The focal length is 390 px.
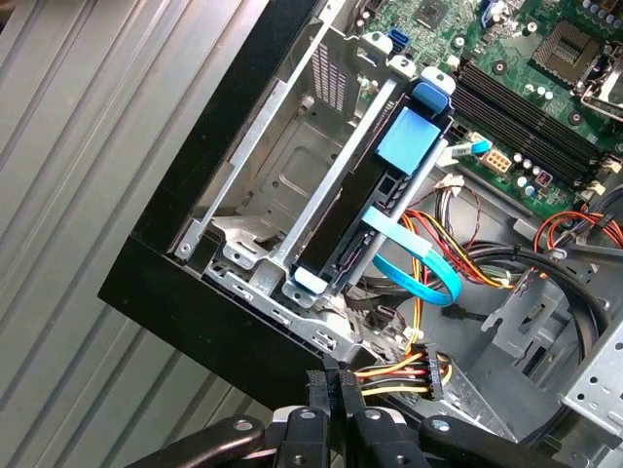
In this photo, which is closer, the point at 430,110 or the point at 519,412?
the point at 430,110

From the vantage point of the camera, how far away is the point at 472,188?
328 mm

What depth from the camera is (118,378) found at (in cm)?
36.7

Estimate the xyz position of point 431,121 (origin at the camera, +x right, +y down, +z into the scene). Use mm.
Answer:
(58, -57, 185)

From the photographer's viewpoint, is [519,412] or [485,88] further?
[485,88]

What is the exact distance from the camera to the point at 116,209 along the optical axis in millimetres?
355

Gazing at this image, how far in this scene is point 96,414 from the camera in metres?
0.370

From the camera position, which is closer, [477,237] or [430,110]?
[430,110]

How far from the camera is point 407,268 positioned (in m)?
0.338

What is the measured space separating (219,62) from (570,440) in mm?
370

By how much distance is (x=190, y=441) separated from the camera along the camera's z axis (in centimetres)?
9.5

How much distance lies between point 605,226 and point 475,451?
261 millimetres

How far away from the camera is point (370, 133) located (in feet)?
0.629

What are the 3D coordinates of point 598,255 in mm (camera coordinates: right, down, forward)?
(200, 12, 266)

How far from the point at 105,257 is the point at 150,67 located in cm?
17.9

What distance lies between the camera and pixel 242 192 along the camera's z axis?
0.309m

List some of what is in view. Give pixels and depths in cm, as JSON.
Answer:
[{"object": "power plug", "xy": [428, 375], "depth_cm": 17.0}]

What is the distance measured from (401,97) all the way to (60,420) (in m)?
0.423
